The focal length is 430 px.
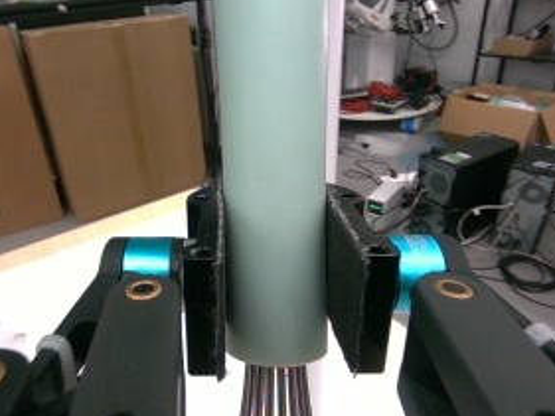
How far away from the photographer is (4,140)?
1867 millimetres

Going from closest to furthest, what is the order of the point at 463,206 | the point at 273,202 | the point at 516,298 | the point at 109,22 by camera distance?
the point at 273,202 → the point at 516,298 → the point at 463,206 → the point at 109,22

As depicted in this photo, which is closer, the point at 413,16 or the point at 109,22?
the point at 109,22

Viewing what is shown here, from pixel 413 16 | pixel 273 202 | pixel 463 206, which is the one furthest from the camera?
pixel 413 16

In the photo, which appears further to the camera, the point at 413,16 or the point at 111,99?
the point at 413,16

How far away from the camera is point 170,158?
2.310 m

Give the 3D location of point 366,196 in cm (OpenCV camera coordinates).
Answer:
(45.1, -6.2, 229.3)

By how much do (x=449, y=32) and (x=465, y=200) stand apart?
2032mm

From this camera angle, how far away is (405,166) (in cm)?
258.4

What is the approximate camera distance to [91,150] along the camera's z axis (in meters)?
2.035

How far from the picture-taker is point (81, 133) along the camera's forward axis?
1974 mm

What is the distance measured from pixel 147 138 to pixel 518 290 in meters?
1.754

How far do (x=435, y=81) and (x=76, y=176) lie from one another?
2589mm

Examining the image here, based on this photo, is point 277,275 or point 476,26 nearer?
point 277,275

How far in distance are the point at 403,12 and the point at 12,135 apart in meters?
2.582

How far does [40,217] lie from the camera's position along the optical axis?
2094mm

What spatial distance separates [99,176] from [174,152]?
16.75 inches

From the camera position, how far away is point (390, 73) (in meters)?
3.325

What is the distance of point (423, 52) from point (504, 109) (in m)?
1.255

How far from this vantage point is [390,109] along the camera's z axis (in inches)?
120.19

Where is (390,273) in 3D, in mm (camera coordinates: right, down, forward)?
(19, 11, 78)

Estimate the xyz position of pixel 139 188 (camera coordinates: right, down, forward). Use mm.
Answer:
(-751, -108, 2260)

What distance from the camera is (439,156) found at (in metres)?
1.744
